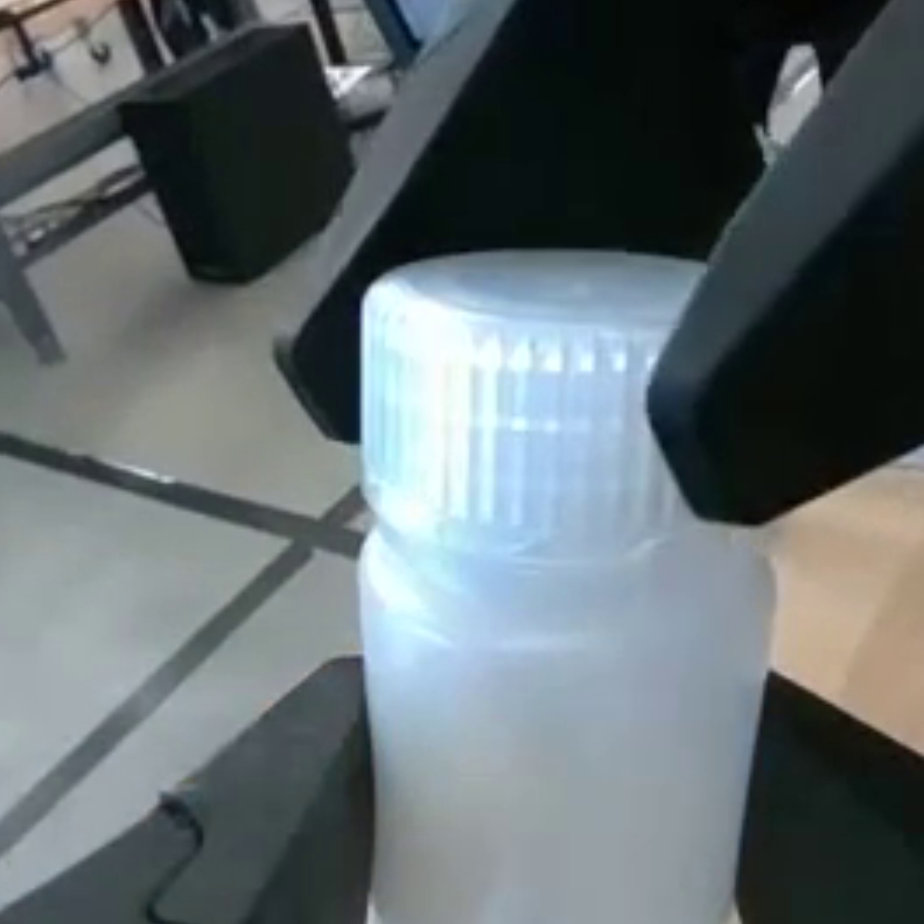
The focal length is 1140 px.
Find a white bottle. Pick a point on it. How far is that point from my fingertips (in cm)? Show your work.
Where the fingertips would meet: pixel (567, 719), depth ≈ 11.0 cm
White bottle: pixel (558, 687), depth ≈ 8.3 cm
Ahead = object depth − fingertip depth = 8.3 − 11.0 = -2.7 cm
Right of the fingertips ≈ -0.3 cm
Down from the fingertips ≈ -0.7 cm
Total distance = √(ahead² + right² + down²) = √((-2.7)² + (-0.3)² + (-0.7)²) = 2.8 cm
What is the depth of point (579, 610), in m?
0.081
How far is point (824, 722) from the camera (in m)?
0.090
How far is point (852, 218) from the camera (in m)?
0.069
